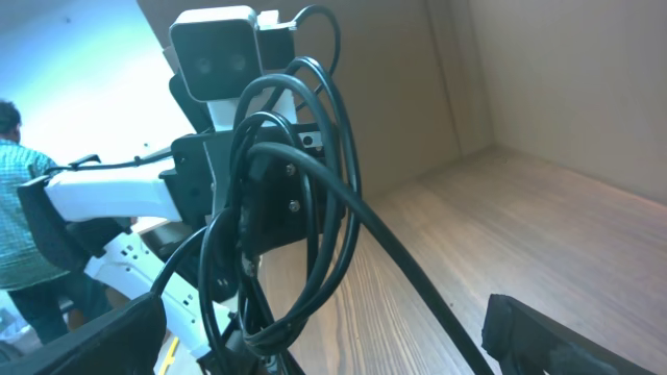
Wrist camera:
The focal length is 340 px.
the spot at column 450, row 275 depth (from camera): 64.1cm
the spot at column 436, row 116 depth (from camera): 97.4cm
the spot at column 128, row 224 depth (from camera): 45.5cm
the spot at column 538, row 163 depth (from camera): 86.1cm
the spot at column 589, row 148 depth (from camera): 70.4cm
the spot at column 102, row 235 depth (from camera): 42.5cm
